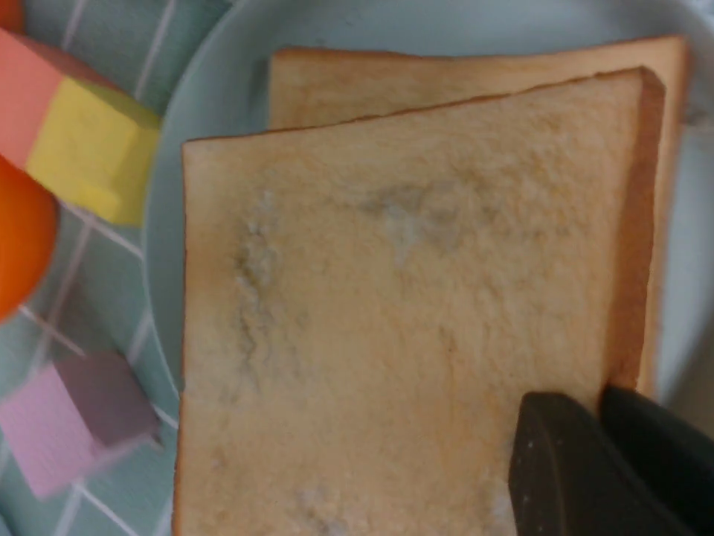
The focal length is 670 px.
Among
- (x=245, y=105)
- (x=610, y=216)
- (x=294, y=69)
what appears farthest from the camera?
(x=245, y=105)

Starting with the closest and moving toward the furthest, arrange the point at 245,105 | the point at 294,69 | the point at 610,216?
the point at 610,216 < the point at 294,69 < the point at 245,105

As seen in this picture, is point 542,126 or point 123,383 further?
point 123,383

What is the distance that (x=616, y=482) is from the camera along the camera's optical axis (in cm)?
8.3

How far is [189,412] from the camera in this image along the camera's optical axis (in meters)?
0.144

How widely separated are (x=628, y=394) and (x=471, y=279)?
0.100ft

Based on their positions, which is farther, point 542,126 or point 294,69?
point 294,69

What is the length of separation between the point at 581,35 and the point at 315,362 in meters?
0.126

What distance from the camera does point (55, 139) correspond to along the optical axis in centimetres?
21.1

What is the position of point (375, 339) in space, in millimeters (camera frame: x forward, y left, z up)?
(125, -4, -13)

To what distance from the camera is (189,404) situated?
0.471ft

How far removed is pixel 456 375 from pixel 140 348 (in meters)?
0.167

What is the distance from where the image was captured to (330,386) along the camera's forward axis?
0.426ft

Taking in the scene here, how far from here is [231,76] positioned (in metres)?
0.225

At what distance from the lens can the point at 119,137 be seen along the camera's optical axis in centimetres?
20.5

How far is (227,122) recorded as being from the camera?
9.05 inches

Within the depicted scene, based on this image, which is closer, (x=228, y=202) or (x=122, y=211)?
(x=228, y=202)

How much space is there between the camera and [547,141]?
0.111m

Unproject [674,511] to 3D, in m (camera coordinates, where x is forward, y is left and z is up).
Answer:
(0.088, -0.040, -0.031)

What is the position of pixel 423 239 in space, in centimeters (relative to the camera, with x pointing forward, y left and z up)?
(12.1, -1.2, 0.5)

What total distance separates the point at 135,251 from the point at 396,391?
0.543ft

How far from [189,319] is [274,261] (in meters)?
0.025
